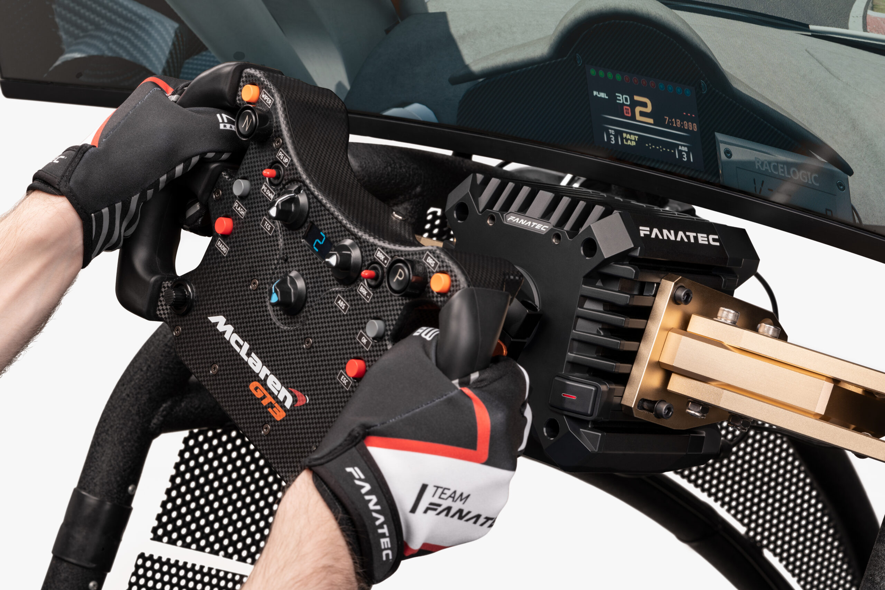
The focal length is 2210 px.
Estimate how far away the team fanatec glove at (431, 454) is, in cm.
106.6
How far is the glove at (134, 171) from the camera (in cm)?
123.1
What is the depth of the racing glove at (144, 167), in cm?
123.1
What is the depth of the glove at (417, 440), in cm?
106.6
